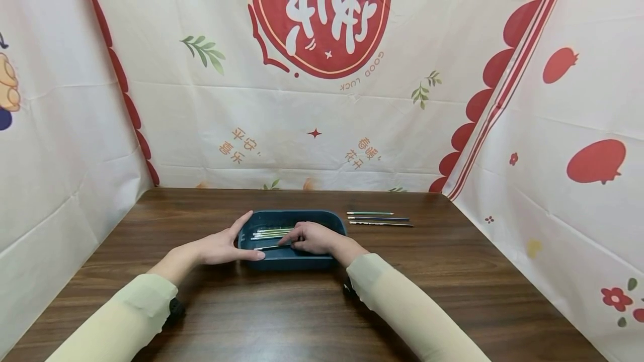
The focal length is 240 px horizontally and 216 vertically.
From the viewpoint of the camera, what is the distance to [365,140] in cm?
74.6

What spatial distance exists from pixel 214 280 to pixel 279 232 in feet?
0.606

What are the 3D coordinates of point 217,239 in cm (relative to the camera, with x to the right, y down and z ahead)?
(-19.1, 13.0, 47.9)

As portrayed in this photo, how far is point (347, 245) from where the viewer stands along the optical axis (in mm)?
479

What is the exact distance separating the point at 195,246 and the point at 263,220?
0.662 feet

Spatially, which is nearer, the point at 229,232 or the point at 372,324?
the point at 372,324

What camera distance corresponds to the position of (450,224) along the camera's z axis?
2.372 ft

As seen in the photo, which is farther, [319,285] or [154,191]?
[154,191]

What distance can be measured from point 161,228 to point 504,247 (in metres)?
0.906

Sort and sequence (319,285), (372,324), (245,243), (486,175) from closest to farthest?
(372,324), (319,285), (245,243), (486,175)

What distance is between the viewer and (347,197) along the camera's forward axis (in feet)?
2.642

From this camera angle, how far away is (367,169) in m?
0.802

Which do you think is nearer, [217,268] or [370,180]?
[217,268]

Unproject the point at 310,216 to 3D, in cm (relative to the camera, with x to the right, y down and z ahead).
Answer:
(-0.6, 9.9, 60.4)

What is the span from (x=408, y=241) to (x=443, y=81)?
0.499 m

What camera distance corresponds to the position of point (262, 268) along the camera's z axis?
0.528 m

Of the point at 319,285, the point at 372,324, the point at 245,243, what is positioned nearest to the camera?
the point at 372,324

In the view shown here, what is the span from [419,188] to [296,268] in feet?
1.846

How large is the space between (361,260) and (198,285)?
1.102ft

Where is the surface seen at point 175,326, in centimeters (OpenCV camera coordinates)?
(-23.9, 28.1, 41.7)

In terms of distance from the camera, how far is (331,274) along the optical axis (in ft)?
1.746

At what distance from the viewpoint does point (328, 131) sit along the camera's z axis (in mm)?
714

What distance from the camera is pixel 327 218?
59.8cm
